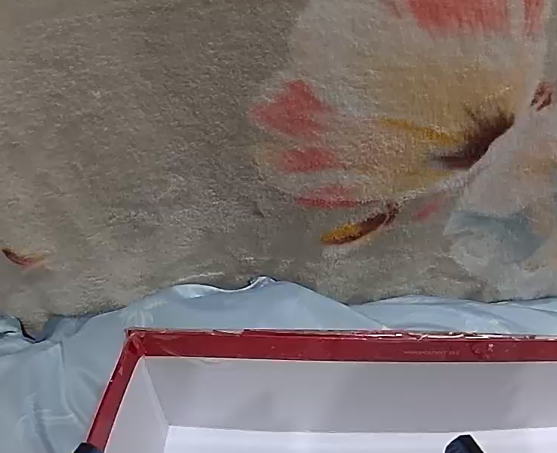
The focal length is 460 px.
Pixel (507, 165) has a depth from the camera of 11.2 inches.
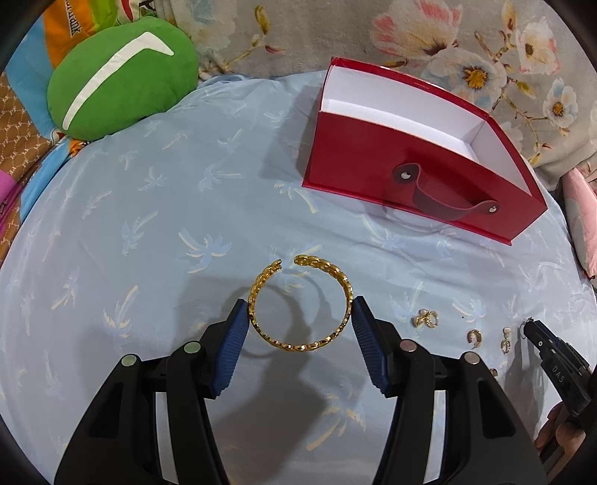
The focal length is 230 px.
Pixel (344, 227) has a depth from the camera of 8.5 inches.
